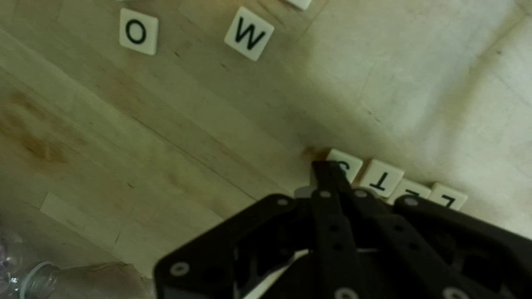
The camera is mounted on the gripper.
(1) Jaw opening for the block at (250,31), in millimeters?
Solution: 19 millimeters
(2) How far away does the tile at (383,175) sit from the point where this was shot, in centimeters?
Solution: 17.0 centimeters
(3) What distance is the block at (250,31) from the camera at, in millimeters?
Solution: 145 millimeters
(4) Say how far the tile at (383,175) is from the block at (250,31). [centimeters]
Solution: 10.4 centimeters
